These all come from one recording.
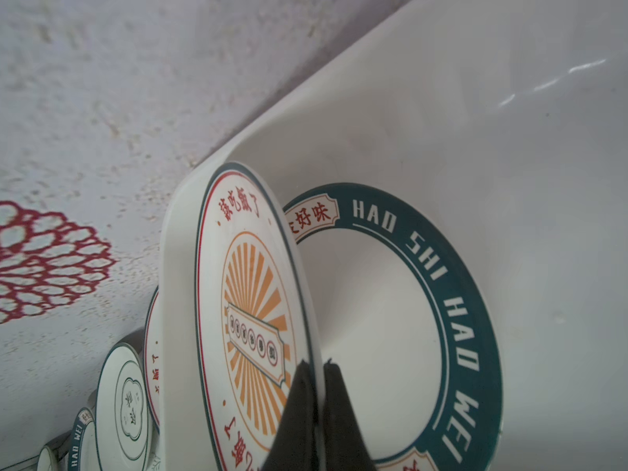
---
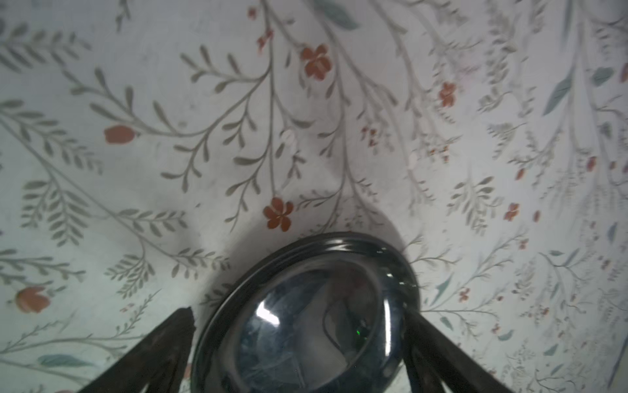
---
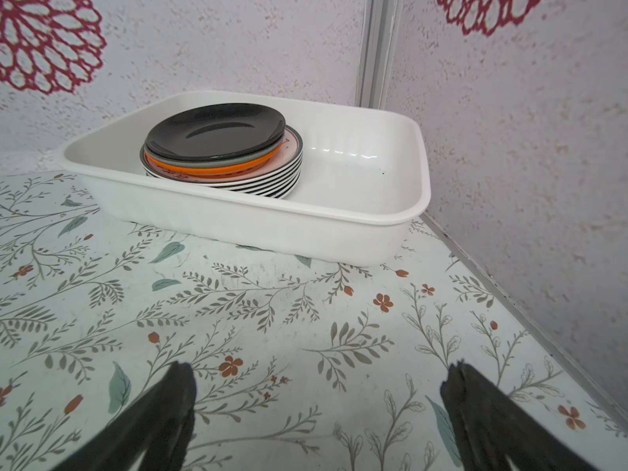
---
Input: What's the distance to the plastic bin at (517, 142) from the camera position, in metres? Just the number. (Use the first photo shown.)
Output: 0.131
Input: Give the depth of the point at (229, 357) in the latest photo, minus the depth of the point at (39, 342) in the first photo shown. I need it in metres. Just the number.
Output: -0.127
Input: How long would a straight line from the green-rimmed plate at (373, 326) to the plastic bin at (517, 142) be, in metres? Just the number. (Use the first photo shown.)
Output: 0.119
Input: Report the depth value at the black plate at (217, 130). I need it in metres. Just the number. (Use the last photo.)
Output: 0.323
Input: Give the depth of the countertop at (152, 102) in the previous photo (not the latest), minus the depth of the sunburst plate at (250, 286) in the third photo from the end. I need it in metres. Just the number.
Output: -0.064
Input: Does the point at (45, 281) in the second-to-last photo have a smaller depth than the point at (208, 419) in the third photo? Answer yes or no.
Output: Yes
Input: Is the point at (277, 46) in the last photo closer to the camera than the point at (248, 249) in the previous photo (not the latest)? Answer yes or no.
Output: No
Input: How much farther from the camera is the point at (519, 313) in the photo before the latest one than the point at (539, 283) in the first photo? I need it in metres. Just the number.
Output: 0.116
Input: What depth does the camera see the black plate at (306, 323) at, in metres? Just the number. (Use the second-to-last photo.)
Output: 0.140
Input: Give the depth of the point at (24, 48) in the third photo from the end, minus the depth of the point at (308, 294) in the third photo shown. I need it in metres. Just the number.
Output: -0.103
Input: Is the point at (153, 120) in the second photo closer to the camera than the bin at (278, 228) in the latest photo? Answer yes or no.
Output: Yes
